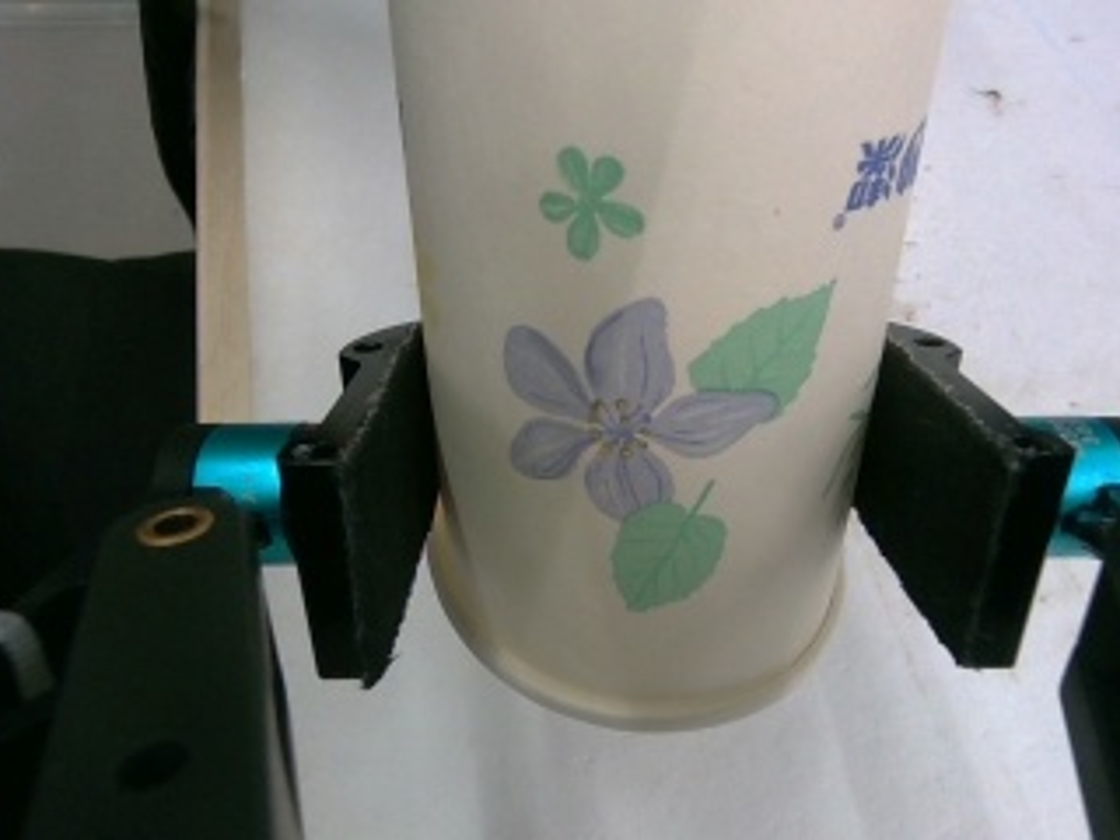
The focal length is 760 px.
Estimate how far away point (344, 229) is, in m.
0.220
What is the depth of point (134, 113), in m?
1.105
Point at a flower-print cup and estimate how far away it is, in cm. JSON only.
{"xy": [666, 145], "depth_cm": 6.7}
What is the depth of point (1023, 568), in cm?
7.8
